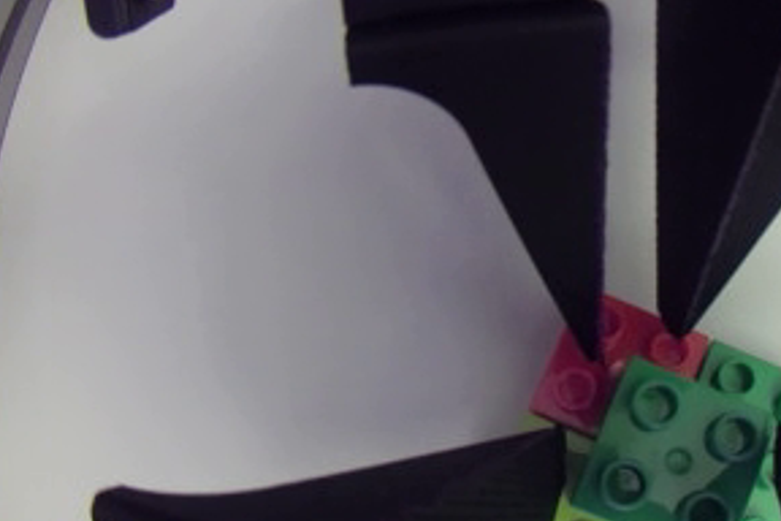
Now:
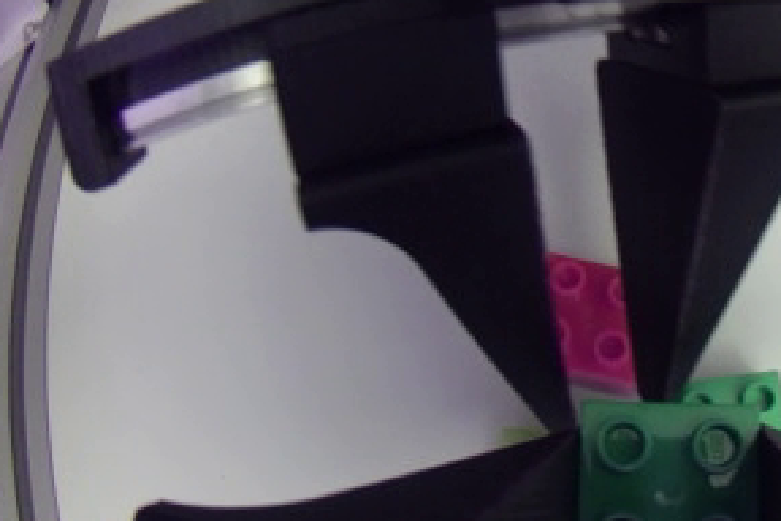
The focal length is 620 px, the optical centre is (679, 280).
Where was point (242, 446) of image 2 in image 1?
hidden
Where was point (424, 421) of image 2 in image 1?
out of view
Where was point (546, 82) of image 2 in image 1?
hidden
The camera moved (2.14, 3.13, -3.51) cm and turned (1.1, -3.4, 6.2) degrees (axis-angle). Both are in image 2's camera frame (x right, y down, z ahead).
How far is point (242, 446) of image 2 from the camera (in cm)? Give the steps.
Same point in image 1: hidden, so can't triangulate
Depth ≈ 15.5 cm
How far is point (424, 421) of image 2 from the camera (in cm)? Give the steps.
Same point in image 1: out of view, so can't triangulate
Depth ≈ 16.5 cm
